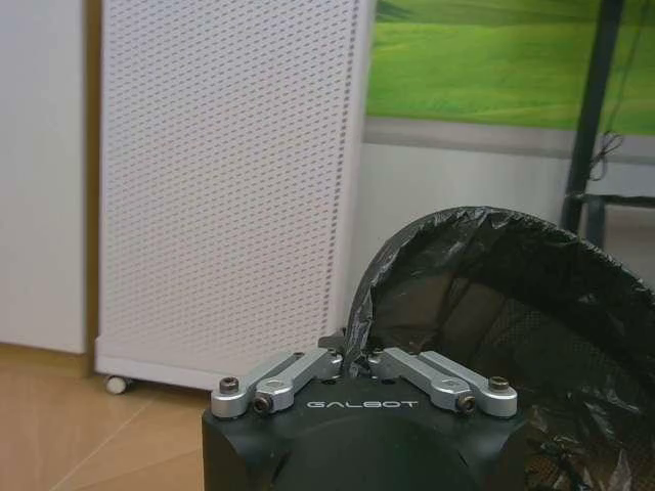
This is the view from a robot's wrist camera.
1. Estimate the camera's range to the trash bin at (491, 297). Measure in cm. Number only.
27.6
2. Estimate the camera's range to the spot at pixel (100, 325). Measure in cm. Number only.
94.3
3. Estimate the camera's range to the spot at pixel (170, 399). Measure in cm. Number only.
97.7
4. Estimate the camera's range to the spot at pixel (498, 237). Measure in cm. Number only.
25.3
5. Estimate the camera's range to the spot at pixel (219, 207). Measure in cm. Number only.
86.0
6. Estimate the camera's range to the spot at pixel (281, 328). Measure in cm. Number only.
88.3
